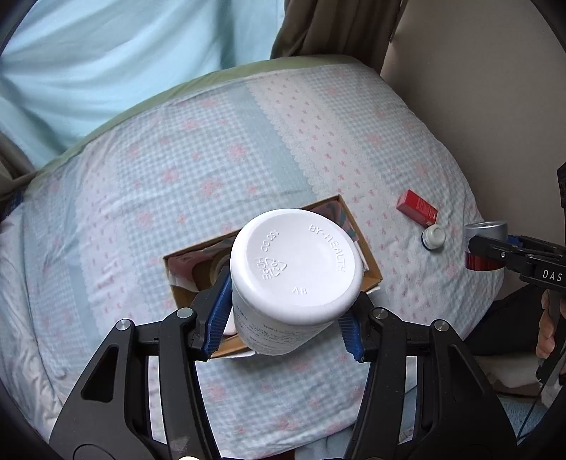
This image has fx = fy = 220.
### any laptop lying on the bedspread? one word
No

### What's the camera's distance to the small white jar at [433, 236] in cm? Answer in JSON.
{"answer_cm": 41.4}

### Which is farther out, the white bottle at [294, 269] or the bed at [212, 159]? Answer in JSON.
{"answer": "bed"}

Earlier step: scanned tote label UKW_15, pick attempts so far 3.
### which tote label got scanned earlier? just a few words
UKW_15

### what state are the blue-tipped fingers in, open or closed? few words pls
closed around an object

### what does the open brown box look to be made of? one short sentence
It looks like it's made of cardboard.

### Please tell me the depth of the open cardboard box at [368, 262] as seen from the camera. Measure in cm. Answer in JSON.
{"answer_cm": 34.3}

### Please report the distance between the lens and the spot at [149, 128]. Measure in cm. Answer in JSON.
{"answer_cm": 48.8}

